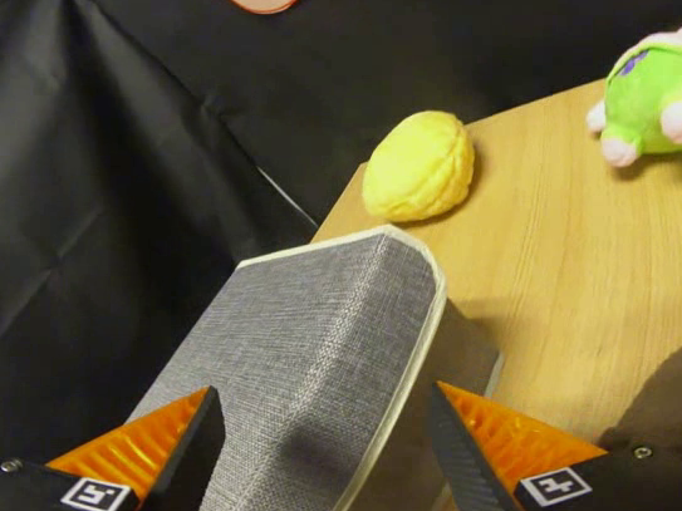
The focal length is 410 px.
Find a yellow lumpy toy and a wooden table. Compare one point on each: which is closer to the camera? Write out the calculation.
Yellow lumpy toy: pixel (418, 165), depth ≈ 46.5 cm
Wooden table: pixel (638, 294), depth ≈ 23.8 cm
Comparison: 23.8 < 46.5
Closer to the camera: wooden table
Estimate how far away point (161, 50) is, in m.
0.938
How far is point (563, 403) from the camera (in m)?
0.222
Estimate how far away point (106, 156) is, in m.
0.851
